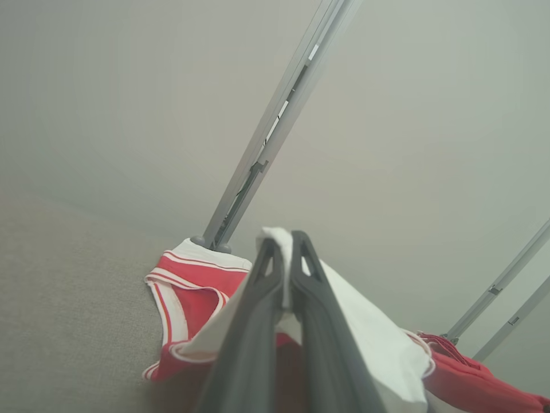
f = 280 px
Query: Estimate the camera's range to the surface at (409, 32). Report lengths in millimetres. Reply in plain English.
Result: The surface at (409, 32) is at a depth of 653 millimeters.
Query: How far into the scene is the surface at (303, 128), counting from the camera? Report lengths in millimetres. Reply in plain English.
Result: Along the camera's viewing axis, the surface at (303, 128) is 709 millimeters out.
Query: Which has more distance from the camera: the surface at (472, 120) or the surface at (530, 369)? Reply in plain English.
Result: Of the surface at (530, 369) and the surface at (472, 120), the one with the larger depth is the surface at (530, 369).
Query: So how far away from us is the surface at (97, 165) in this picture? Report lengths in millimetres. Reply in plain English.
Result: The photo places the surface at (97, 165) at a depth of 659 millimeters.
Query: Report the depth value at the surface at (292, 153). Report lengths in millimetres. Reply in plain English.
Result: The surface at (292, 153) lies at roughly 729 millimeters from the camera.
Query: Between the surface at (303, 128) and the surface at (409, 32), how far is it? Report lengths in millimetres. Reply in plain English.
Result: The distance separating the surface at (409, 32) and the surface at (303, 128) is roughly 335 millimeters.
Query: Depth of the surface at (396, 132) from the viewer? Report lengths in millimetres. Reply in plain English.
Result: The photo places the surface at (396, 132) at a depth of 740 millimeters.
Query: How much distance lies between the surface at (530, 369) and the surface at (292, 153), point to point? Report lengths in millimetres. Reply in plain English.
Result: From the surface at (530, 369) to the surface at (292, 153) it is 1127 millimeters.
